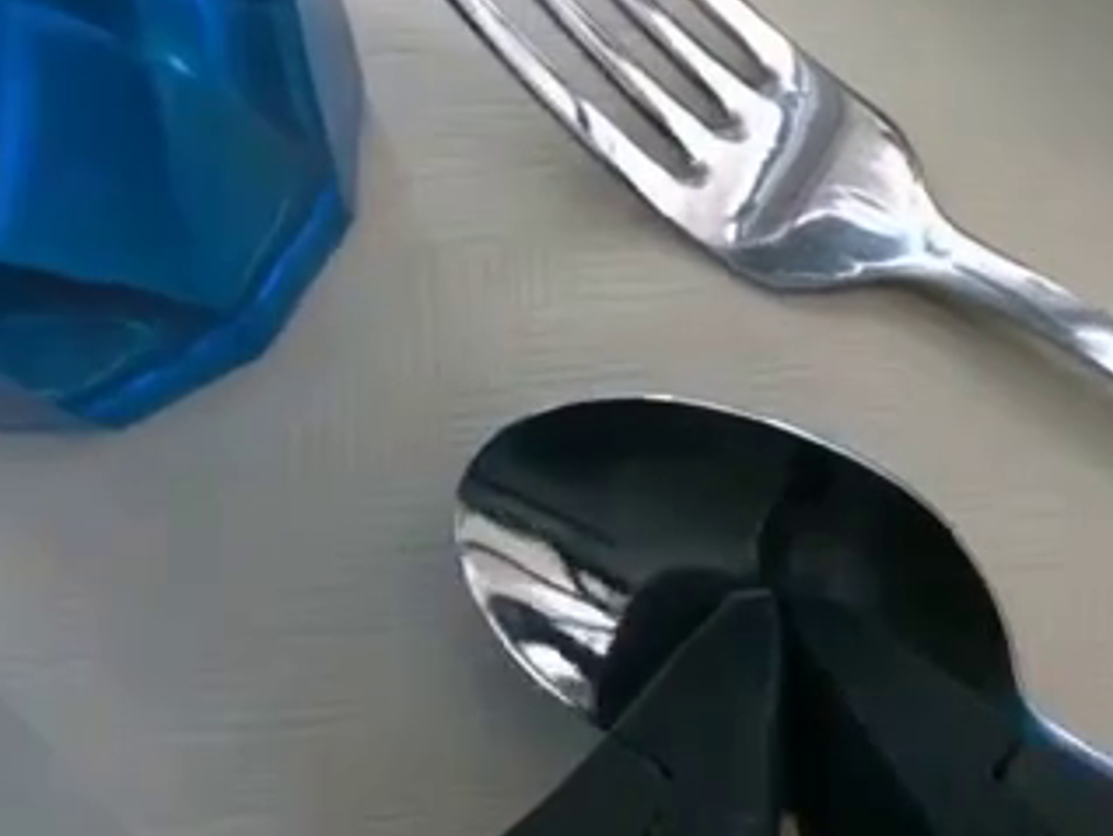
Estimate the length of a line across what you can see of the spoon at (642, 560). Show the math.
Physical size ≈ 4.8 cm
Edges: (465, 570), (958, 545)
Size in pixels = √((958 - 465)² + (570 - 545)²) = 494 px
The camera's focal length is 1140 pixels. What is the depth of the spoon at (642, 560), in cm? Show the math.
Depth = focal length · physical size / size in pixels = 1140 · 4.8 / 494 = 11.1 cm
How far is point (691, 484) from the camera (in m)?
0.112
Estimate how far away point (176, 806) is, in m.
0.103
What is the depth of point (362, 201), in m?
0.120
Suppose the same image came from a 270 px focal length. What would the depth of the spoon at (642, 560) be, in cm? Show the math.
Depth = focal length · physical size / size in pixels = 270 · 4.8 / 494 = 2.6 cm
